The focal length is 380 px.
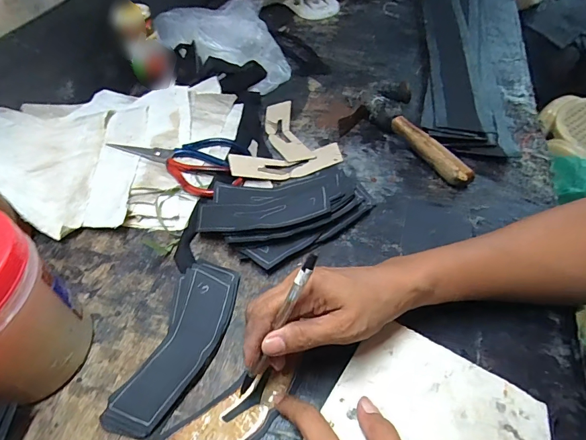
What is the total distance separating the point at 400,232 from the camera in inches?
16.28

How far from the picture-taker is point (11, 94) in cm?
47.1

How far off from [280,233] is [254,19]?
1.519 ft

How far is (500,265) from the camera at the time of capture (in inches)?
12.13

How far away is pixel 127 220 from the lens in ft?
1.44

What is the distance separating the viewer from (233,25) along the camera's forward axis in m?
0.66

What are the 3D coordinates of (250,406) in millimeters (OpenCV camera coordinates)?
(-35, 154, 306)

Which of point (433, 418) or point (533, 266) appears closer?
point (433, 418)

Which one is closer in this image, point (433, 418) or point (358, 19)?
point (433, 418)

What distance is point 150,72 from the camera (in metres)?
0.60

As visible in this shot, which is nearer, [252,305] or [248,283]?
[252,305]

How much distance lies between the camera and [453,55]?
0.60 m

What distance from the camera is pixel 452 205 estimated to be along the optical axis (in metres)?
0.43

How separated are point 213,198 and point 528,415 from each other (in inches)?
13.86

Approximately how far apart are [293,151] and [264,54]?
233mm

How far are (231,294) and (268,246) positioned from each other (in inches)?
2.50

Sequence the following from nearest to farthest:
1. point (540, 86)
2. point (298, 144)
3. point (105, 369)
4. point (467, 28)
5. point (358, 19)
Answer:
point (105, 369), point (298, 144), point (467, 28), point (358, 19), point (540, 86)

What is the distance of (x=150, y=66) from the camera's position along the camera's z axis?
59.7 cm

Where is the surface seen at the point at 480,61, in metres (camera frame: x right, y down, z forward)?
(0.289, -0.246, 0.609)

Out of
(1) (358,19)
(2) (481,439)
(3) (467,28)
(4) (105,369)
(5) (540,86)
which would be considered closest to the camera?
(2) (481,439)

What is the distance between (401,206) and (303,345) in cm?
23.0

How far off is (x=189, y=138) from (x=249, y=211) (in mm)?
181

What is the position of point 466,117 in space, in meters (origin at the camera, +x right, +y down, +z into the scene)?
(0.224, -0.134, 0.510)
